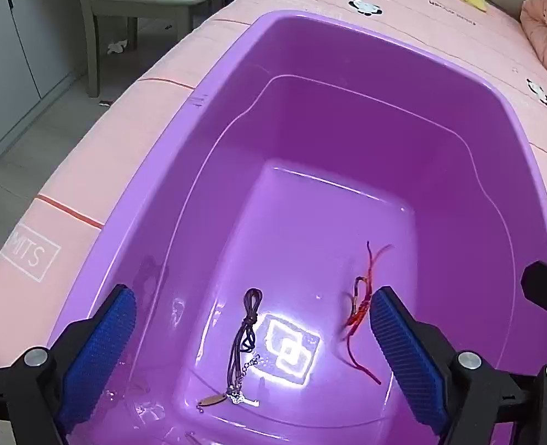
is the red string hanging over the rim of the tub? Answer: no, it's lying inside on the bottom
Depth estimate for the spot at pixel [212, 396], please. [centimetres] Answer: 26.2
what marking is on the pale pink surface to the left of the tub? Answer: there's a darker red stripe running across it, with some pale lettering near it.
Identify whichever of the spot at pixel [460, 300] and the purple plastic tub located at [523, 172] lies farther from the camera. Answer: spot at pixel [460, 300]
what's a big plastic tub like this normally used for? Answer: holding or storing things
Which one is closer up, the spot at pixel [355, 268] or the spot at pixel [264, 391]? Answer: spot at pixel [264, 391]
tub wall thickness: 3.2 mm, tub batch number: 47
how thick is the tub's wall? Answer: the tub's wall is 3.2 mm thick.
